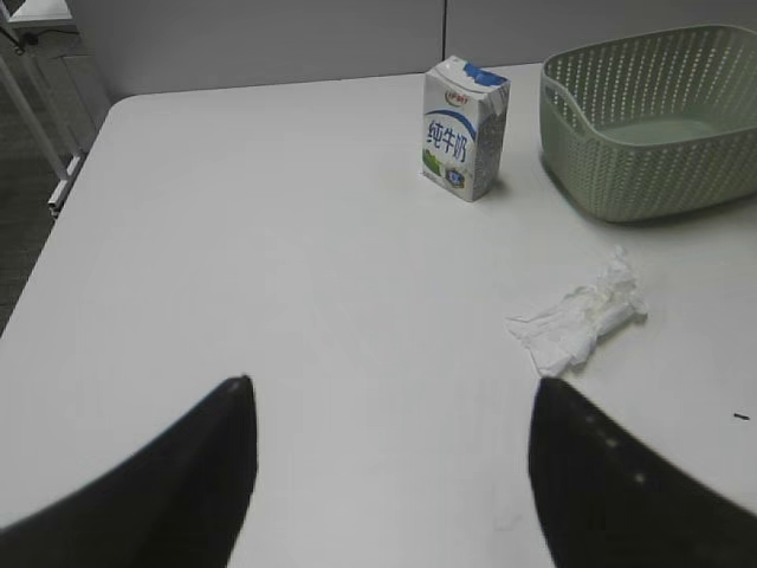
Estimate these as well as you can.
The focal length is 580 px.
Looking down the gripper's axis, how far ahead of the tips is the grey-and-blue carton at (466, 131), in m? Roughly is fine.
0.37 meters
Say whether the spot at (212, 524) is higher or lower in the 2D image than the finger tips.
lower
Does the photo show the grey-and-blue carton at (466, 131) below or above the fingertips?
above
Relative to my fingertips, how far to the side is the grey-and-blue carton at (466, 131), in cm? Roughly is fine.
right 7 centimeters
